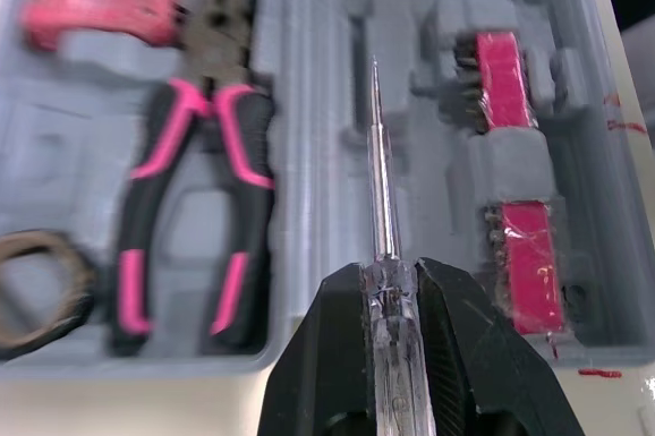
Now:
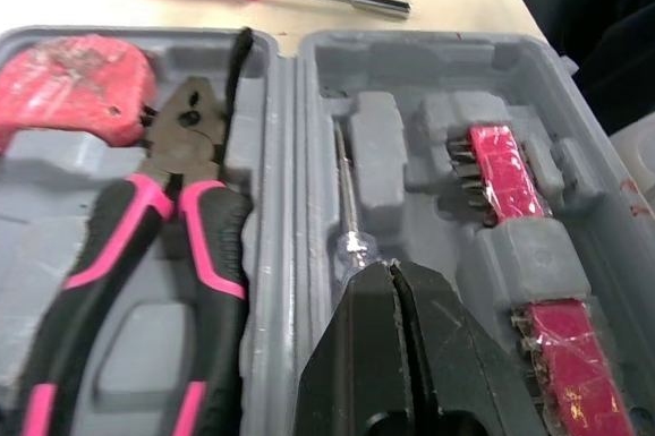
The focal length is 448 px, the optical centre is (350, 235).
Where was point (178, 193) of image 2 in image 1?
[211, 95]
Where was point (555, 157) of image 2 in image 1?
[554, 67]
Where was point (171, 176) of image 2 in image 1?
[205, 79]
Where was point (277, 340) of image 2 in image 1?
[298, 224]
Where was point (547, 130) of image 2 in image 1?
[554, 35]
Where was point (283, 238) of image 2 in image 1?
[302, 140]
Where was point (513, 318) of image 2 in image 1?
[487, 214]
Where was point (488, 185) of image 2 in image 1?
[485, 94]
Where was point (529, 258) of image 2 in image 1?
[508, 165]
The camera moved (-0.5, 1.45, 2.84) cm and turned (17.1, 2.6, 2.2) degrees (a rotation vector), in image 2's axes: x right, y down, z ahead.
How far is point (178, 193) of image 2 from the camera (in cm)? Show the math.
Same point in image 1: (211, 95)
Lens distortion: small
With the camera's turn undone = (211, 95) rotated by (-17.1, -2.6, -2.2) degrees = (192, 238)
Parallax in y = 238 - 193 = 45 px
Pixels from centre = 238 - 235 = 3 px
Depth = (focal length * move down - pixels from centre * move ahead) / parallax = (448 * 1.45 - 3 * 2.84) / 45 = (649.6 - 8.52) / 45 = 641.08 / 45 = 14.2 cm
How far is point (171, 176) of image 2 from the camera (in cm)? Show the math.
Same point in image 1: (205, 79)
Lens distortion: small
With the camera's turn undone = (205, 79) rotated by (-17.1, -2.6, -2.2) degrees = (187, 223)
Parallax in y = 223 - 176 = 47 px
Pixels from centre = 223 - 235 = -12 px
Depth = (focal length * move down - pixels from centre * move ahead) / parallax = (448 * 1.45 - (-12) * 2.84) / 47 = (649.6 - (-34.08)) / 47 = 683.68 / 47 = 14.5 cm
